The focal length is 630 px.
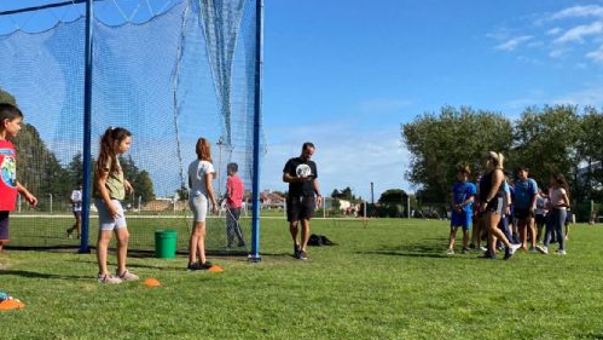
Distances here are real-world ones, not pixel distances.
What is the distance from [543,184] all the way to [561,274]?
170 feet

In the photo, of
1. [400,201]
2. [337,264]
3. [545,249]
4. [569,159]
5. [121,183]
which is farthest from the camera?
[400,201]

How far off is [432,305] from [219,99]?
5534mm

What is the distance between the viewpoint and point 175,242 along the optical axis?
33.8 ft

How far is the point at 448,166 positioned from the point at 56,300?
5675cm

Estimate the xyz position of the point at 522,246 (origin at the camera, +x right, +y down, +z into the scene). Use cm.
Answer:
(460, 159, 1327)

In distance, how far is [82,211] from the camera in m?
10.3

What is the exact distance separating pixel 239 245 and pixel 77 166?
323cm

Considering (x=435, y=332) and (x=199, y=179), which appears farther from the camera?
(x=199, y=179)

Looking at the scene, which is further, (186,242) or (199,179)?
(186,242)

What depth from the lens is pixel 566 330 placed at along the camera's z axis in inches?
187

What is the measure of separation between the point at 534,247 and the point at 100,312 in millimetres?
10395

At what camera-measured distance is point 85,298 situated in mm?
5826

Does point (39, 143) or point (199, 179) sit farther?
point (39, 143)

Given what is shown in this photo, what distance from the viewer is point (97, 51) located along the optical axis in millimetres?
10680

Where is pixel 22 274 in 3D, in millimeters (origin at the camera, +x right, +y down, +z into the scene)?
(-3347, 1246, 7440)

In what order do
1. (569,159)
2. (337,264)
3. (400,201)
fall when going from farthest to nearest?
(400,201), (569,159), (337,264)

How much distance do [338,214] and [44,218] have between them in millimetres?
47933

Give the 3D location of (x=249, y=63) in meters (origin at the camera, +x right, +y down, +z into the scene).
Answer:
(-0.82, -1.67, 9.80)

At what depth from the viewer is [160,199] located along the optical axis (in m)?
10.4

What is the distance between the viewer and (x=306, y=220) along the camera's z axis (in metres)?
10.3

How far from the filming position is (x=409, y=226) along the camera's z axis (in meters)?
28.6

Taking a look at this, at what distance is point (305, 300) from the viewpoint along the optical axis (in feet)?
19.3
